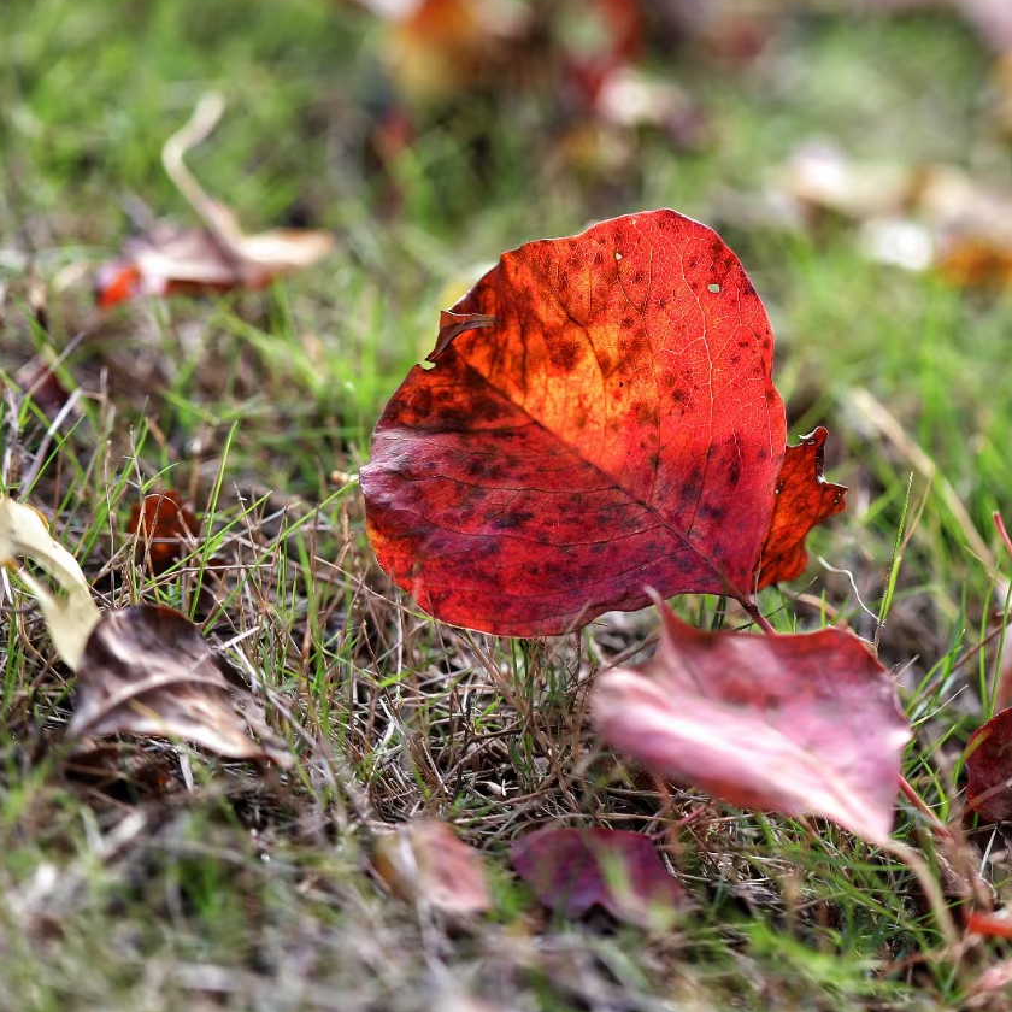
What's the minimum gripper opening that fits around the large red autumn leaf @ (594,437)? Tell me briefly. roughly 6.3 centimetres
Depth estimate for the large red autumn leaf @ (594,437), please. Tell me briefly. The camera is 36.8 centimetres from the large red autumn leaf @ (594,437).
